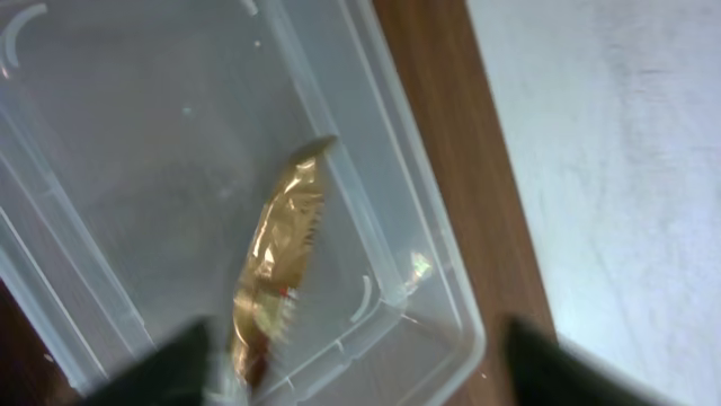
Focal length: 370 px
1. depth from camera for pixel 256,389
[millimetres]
Approx. 267 mm
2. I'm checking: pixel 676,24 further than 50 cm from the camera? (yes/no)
No
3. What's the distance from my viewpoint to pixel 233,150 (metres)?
Approx. 0.261 m
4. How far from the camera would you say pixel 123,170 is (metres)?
Approx. 0.230 m
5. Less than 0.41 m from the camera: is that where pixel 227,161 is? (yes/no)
Yes
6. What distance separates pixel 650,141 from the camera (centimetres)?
Approx. 28.2 cm
